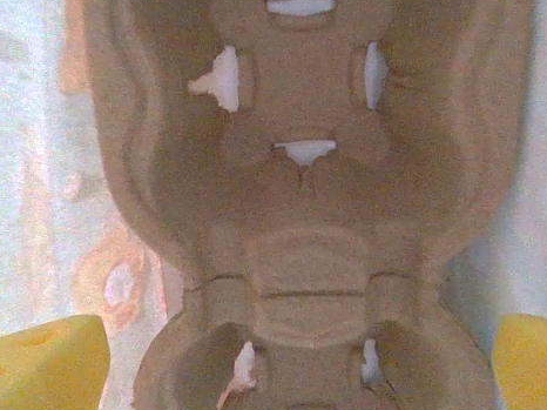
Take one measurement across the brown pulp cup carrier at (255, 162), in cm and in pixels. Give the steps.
Actual size ≈ 10.0 cm
Opposite edges: (105, 162), (514, 162)
Apparent size = 514 - 105 = 409 px
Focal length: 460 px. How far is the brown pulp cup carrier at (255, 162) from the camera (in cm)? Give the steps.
Depth = focal length × actual size / apparent size = 460 × 10.0 / 409 = 11.2 cm
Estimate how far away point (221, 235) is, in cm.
11.8
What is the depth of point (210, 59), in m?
0.140
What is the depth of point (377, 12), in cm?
13.7
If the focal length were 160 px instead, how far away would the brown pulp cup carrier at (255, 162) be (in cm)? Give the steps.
Depth = focal length × actual size / apparent size = 160 × 10.0 / 409 = 3.9 cm
